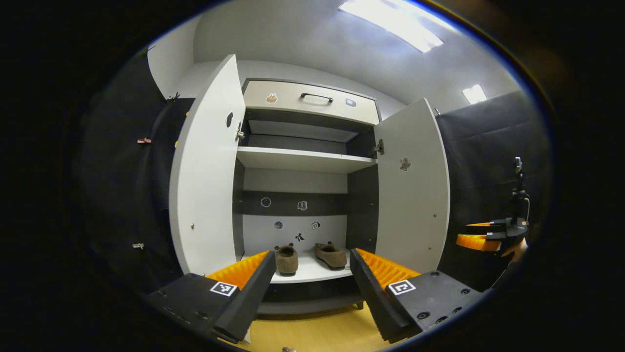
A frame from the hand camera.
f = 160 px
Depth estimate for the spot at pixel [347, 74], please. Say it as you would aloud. One hundred seventy-eight centimetres.
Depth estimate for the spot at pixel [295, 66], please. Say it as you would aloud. One hundred sixty-six centimetres.
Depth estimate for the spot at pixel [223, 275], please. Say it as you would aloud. Eight centimetres.
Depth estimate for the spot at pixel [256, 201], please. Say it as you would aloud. Sixty-seven centimetres.
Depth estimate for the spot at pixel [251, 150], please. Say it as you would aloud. Forty-six centimetres.
